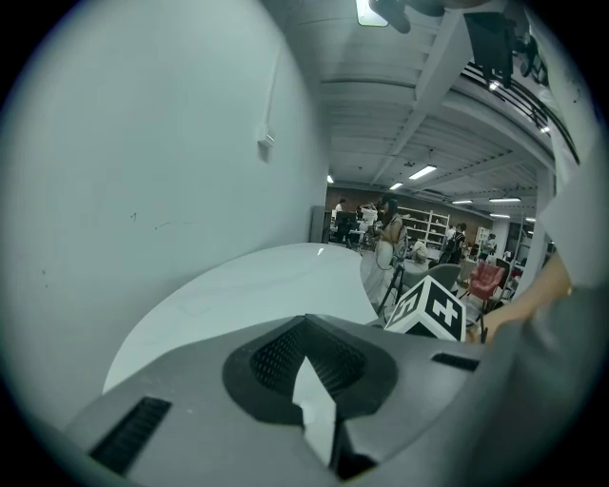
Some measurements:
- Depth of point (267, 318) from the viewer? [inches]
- About 11.9 in
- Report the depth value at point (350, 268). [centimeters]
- About 63.8 cm
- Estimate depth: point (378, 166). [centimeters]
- About 358.2 cm
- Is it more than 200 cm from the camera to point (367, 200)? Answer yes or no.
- Yes
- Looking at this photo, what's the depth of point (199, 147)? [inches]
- About 13.2 in
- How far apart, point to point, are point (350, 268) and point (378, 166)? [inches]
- About 167.9 in
